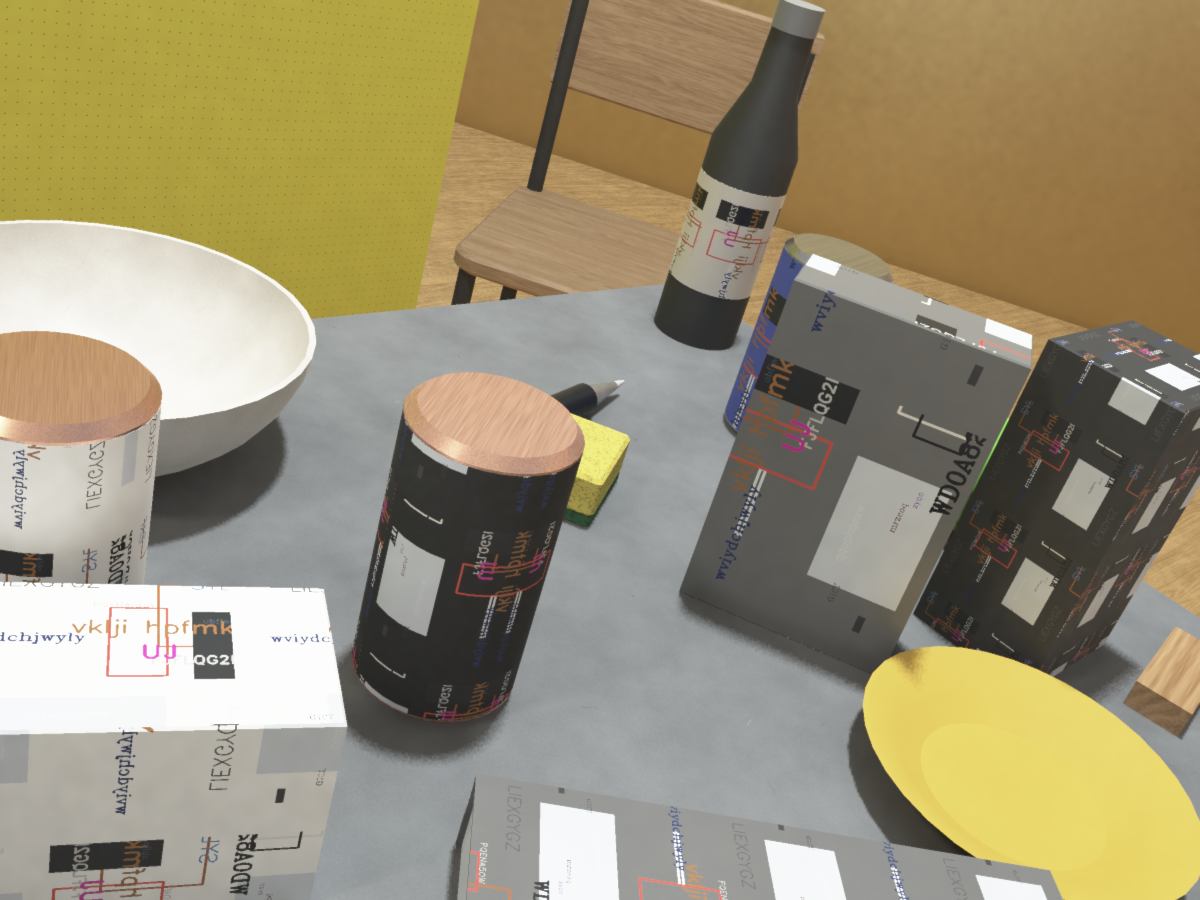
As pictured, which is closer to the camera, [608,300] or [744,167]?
[744,167]

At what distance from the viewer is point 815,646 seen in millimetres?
567

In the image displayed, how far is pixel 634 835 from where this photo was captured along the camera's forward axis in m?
0.394

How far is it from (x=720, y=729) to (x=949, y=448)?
15.2 centimetres

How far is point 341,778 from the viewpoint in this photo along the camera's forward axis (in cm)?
42.6

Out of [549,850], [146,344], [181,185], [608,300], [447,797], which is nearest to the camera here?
[549,850]

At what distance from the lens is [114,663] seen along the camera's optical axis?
339 mm

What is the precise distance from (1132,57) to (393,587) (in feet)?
12.066

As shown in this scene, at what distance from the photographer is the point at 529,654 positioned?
1.677ft

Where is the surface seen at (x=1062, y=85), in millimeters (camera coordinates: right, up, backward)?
(1374, 1083, -3581)

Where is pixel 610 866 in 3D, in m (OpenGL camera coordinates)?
(0.003, -0.132, -0.380)

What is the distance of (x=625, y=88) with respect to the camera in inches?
80.01

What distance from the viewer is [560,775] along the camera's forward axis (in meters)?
0.456

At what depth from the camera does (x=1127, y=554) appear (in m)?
0.569

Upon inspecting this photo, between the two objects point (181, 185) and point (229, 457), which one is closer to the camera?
point (229, 457)

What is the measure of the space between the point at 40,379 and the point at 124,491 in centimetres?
4.2

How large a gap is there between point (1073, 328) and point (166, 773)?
3903mm
